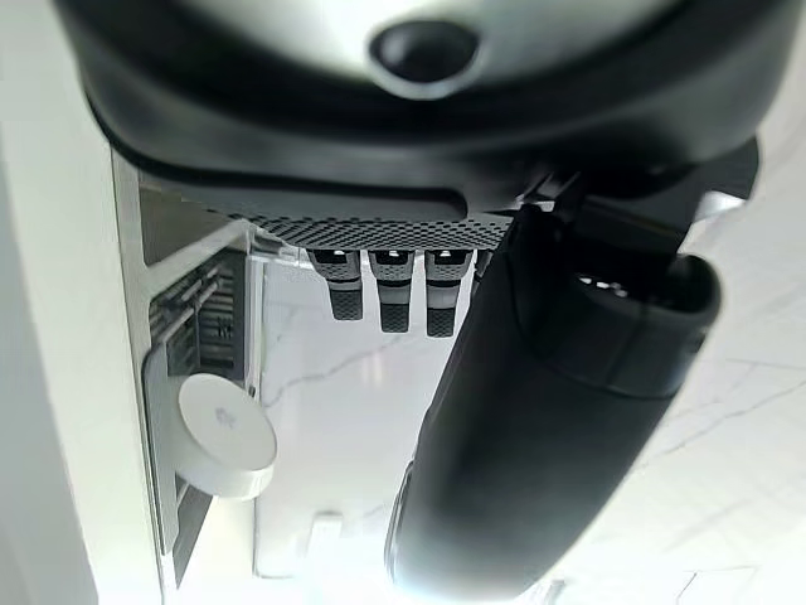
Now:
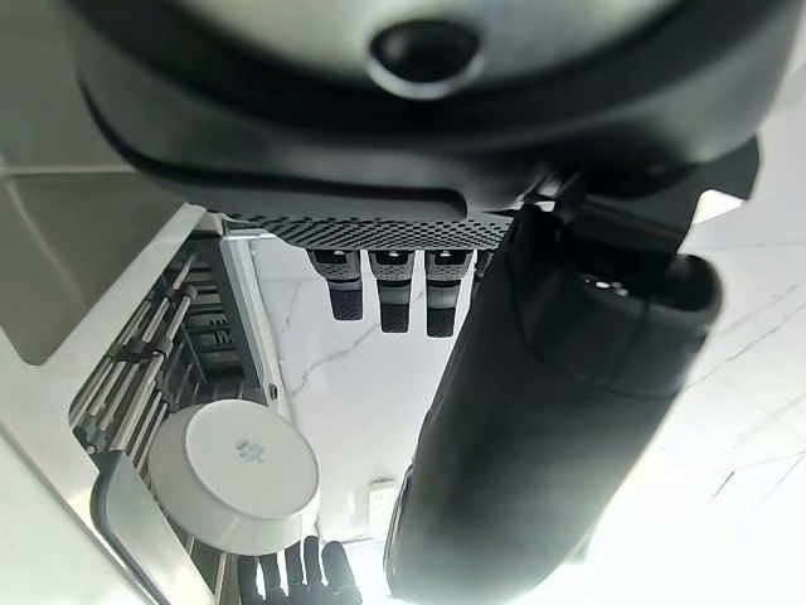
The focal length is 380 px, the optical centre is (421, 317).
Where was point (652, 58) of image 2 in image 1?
on the gripper
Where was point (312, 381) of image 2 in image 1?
[287, 398]
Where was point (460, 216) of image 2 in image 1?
on the gripper
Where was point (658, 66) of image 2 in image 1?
on the gripper
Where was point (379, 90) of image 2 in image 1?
on the gripper
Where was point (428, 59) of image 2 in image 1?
on the gripper
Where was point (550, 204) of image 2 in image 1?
on the gripper
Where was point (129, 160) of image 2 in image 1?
on the gripper
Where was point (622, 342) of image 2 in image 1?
on the gripper
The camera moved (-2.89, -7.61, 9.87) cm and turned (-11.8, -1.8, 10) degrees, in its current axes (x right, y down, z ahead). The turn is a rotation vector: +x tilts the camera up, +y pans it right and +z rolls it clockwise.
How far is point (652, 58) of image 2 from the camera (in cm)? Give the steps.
In image 1: it moves with the camera, so can't triangulate
Depth ≈ 4.1 cm
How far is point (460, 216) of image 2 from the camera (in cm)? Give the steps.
In image 1: it moves with the camera, so can't triangulate
Depth ≈ 6.5 cm
